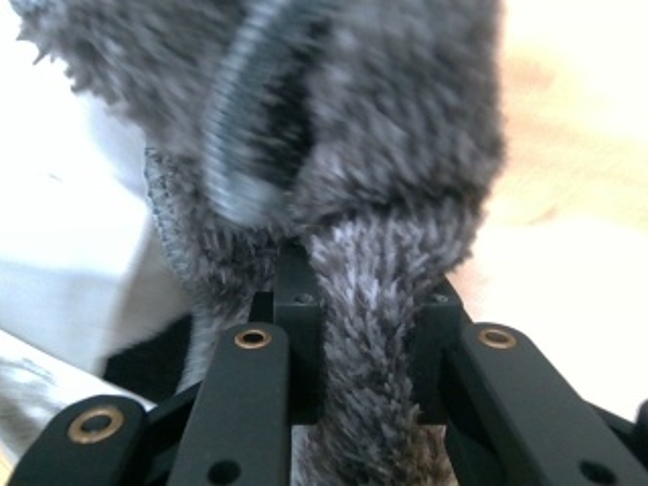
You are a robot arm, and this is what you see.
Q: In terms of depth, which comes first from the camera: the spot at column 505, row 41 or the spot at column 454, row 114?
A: spot at column 454, row 114
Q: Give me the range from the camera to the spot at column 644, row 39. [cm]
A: 18.5
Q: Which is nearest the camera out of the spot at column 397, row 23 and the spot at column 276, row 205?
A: spot at column 397, row 23
